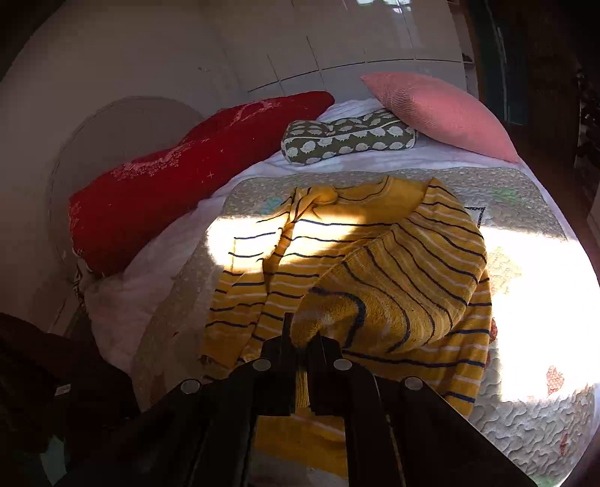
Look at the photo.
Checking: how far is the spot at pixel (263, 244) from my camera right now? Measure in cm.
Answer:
around 44cm
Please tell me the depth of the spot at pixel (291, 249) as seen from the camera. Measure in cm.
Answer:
around 42cm
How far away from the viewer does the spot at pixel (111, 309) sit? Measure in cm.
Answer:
around 47cm
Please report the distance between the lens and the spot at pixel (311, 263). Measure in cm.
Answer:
around 39cm
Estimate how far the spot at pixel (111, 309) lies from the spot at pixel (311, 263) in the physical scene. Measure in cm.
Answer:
around 55cm
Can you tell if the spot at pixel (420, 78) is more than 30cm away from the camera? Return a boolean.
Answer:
true
